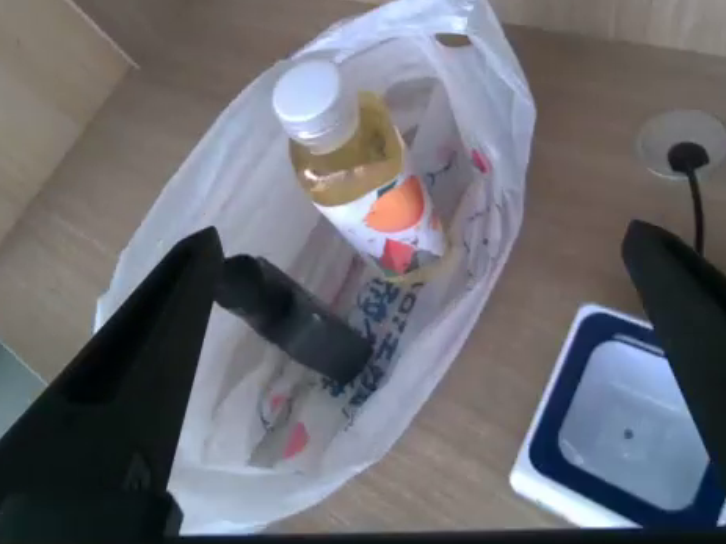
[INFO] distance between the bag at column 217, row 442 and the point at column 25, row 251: 0.362 m.
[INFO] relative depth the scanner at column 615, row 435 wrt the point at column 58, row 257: -0.291 m.
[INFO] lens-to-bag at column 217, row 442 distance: 0.372 m.
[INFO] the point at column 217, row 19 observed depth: 0.629 m.
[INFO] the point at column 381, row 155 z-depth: 0.273 m.
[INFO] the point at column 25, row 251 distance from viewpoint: 0.569 m.
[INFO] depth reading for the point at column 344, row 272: 0.414 m.
